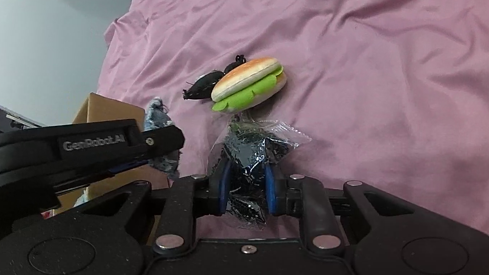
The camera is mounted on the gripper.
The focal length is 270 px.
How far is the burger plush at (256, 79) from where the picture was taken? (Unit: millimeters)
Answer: 192 millimeters
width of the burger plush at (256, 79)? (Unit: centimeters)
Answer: 3 centimeters
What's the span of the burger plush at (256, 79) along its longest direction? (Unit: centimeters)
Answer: 6 centimeters
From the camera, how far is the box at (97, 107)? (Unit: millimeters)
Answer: 255 millimeters
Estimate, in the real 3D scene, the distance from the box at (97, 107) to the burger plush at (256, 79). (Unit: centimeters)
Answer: 18 centimeters
